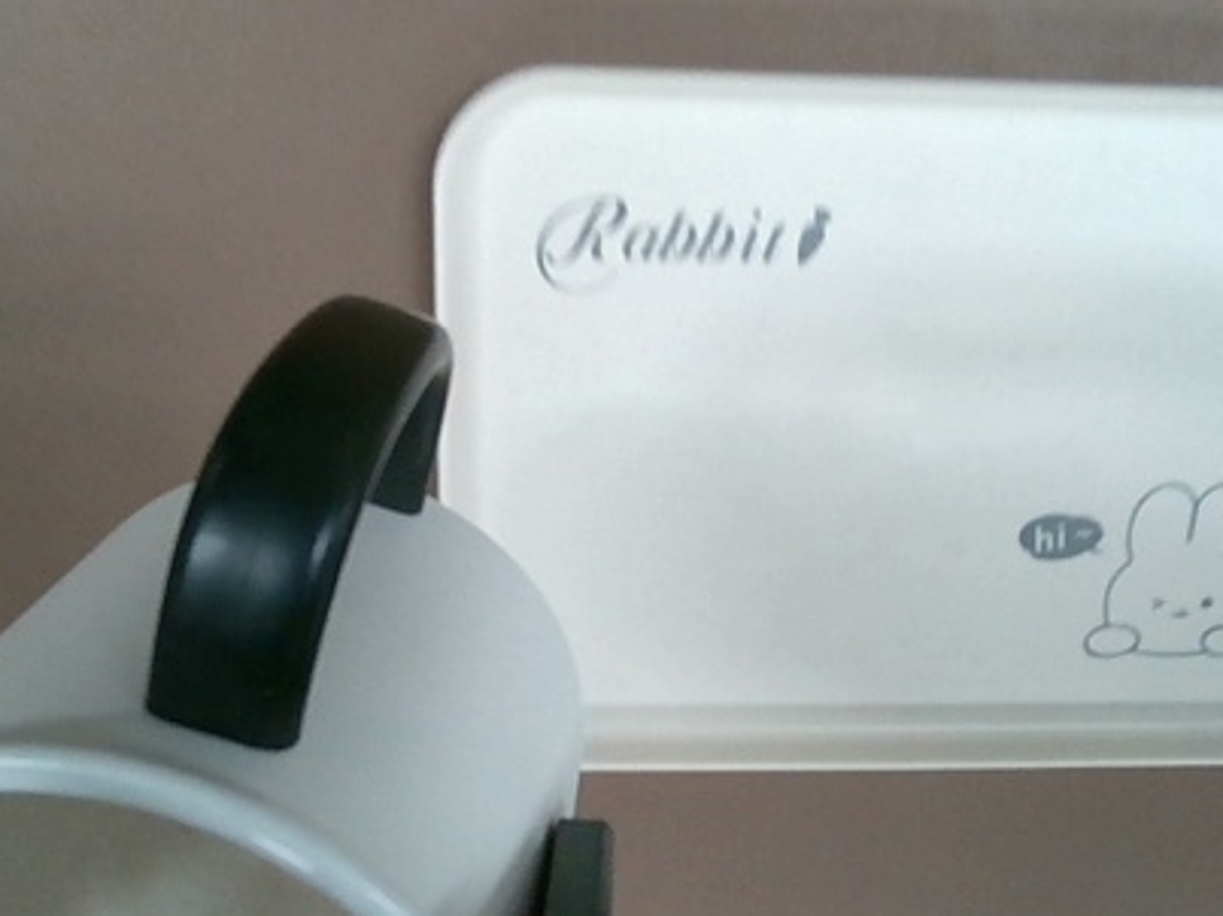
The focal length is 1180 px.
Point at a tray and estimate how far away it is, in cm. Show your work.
Pixel: (905, 420)
Edges: (931, 764), (953, 82)
Size in the image = √((953 - 931)² + (764 - 82)²) = 682 px
Physical size ≈ 22.5 cm
Distance from the camera = focal length × physical size / size in the image = 1180 × 22.5 / 682 = 38.9 cm
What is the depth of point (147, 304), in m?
0.351
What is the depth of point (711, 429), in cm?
37.0
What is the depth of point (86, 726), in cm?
11.3
